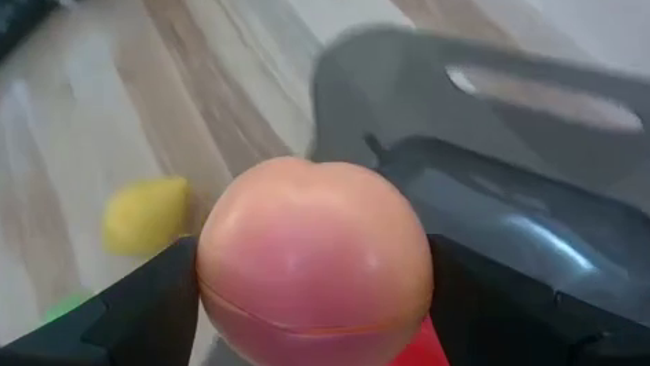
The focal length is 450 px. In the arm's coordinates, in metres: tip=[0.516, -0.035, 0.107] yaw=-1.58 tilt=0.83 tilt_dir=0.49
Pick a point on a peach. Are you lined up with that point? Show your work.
Peach: at (316, 267)
Going straight down, the gripper lands at: (311, 250)
Error right in the image ~ 0.010 m
Error up in the image ~ -0.008 m
Image right, in the arm's axes = (cos(yaw), sin(yaw)) = (cos(-1.58), sin(-1.58)) = (-0.009, -1.000)
Image up, in the arm's axes = (-sin(yaw), cos(yaw)) = (1.000, -0.009)
Move = error right * image right + error up * image up = 0.010 * (-0.009, -1.000) + (-0.008) * (1.000, -0.009) = (-0.008, -0.010) m
Goal = tip + move = (0.516, -0.035) + (-0.008, -0.010) = (0.508, -0.045) m
Distance to move = sqrt((-0.008)**2 + (-0.010)**2) = 0.013 m
Lined up (within 0.02 m)? 0.013 < 0.02, so yes
